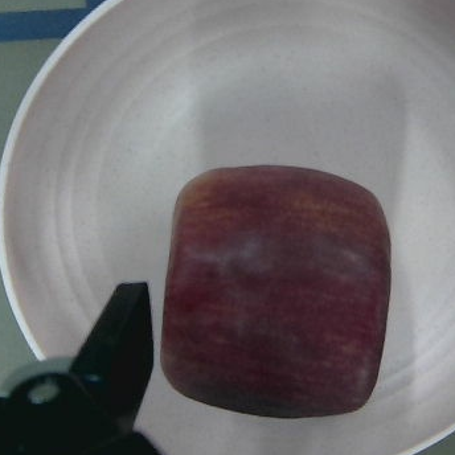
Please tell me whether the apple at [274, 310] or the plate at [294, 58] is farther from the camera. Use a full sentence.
Between the apple at [274, 310] and the plate at [294, 58], the more distant from the lens is the plate.
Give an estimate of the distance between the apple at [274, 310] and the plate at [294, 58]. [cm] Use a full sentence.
The vector from the apple at [274, 310] to the plate at [294, 58] has a length of 9.1 centimetres.
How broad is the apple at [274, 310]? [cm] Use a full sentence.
To fit around the apple at [274, 310], the fingers should spread 5.9 centimetres.
